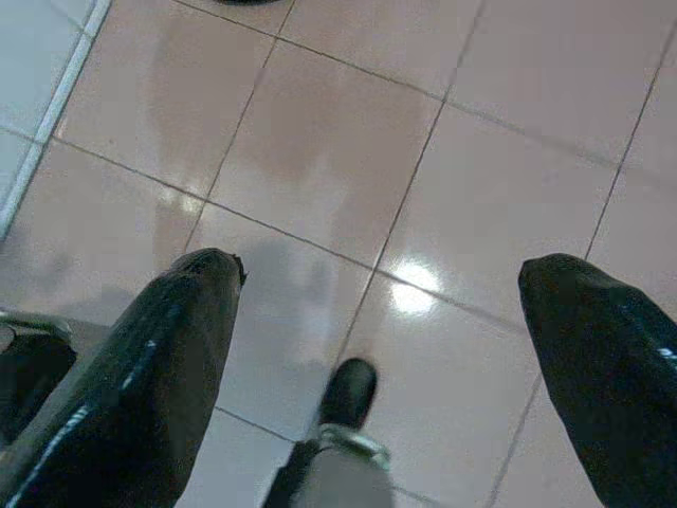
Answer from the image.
what depth is the surface at [200, 102] at

Maybe 0.674 m.

Give the depth of the surface at [264, 185] relative to the camera.

0.661 m.

Q: distance between the surface at [200, 102] and the surface at [264, 185]?

Approximately 0.170 m.

